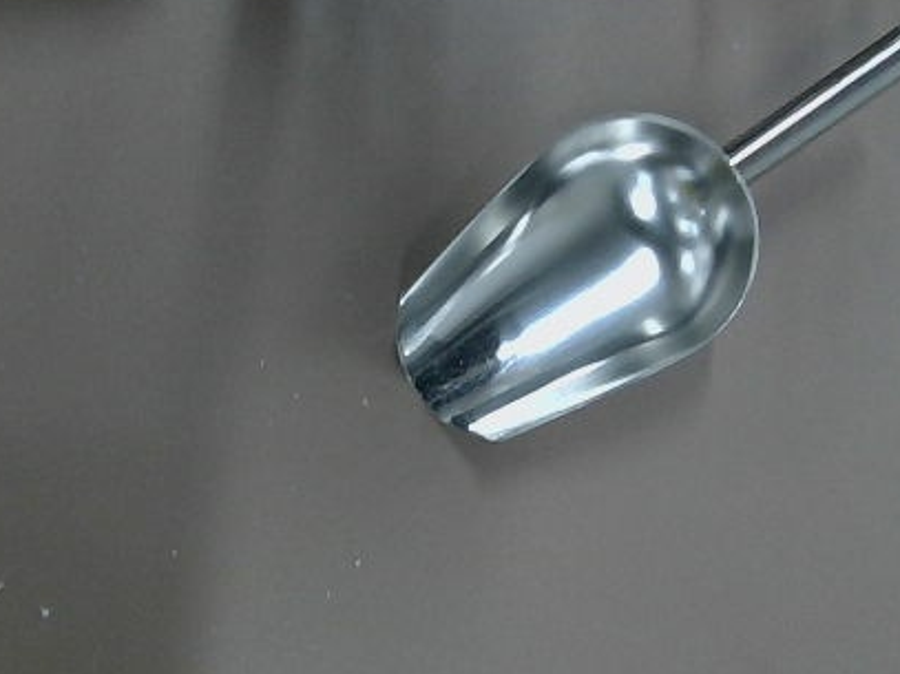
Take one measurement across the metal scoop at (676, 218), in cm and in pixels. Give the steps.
Physical span ~ 8.9 cm
Edge pixels: (598, 121), (742, 301)
Span in pixels = sqrt((742 - 598)**2 + (301 - 121)**2) = 231 px
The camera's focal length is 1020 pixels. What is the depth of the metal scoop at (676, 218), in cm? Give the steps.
Depth = focal length * physical span / span in pixels = 1020 * 8.9 / 231 = 39.3 cm
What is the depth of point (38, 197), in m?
0.404
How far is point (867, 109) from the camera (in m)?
0.456
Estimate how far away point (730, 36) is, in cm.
45.2
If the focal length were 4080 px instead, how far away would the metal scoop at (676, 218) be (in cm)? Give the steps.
Depth = focal length * physical span / span in pixels = 4080 * 8.9 / 231 = 157.2 cm
